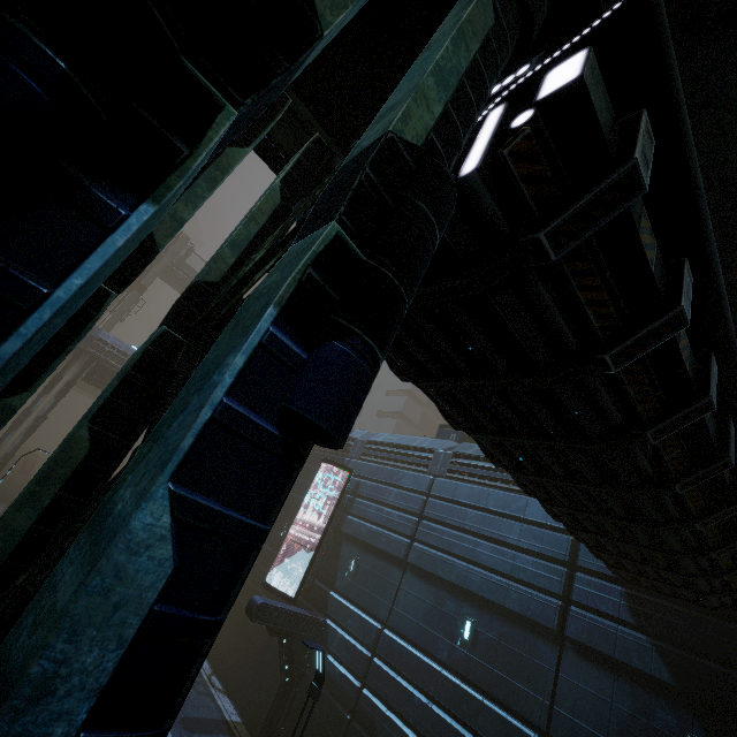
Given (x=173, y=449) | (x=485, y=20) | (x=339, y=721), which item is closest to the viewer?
(x=173, y=449)

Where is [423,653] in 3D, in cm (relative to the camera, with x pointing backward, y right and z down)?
(-1263, 188, 977)

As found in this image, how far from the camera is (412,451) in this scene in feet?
60.5

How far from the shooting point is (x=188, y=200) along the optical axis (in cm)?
344

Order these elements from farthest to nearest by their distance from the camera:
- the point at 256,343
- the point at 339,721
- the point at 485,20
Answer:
1. the point at 339,721
2. the point at 485,20
3. the point at 256,343

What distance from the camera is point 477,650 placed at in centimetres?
1155

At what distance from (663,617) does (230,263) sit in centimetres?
1257

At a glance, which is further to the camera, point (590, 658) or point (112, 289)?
point (590, 658)

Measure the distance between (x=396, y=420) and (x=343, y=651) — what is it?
28441mm

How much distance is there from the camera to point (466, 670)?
1142 cm

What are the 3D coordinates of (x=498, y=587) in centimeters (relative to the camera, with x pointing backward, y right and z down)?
(-1198, 421, 713)

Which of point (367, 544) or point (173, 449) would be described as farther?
point (367, 544)

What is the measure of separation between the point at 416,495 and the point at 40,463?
189ft

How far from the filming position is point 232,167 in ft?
12.2

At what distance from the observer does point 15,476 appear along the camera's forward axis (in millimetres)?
37156

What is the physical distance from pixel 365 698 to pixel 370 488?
781 centimetres

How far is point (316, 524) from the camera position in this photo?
779 inches

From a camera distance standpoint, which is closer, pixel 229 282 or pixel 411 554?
pixel 229 282

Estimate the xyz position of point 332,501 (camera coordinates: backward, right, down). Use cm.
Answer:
(-1969, -194, 711)

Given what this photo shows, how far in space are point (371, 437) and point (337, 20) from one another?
2158 cm

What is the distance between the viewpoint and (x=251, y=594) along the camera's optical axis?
773 inches

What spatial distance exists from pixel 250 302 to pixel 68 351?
2.38 meters

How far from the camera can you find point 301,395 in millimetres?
1144
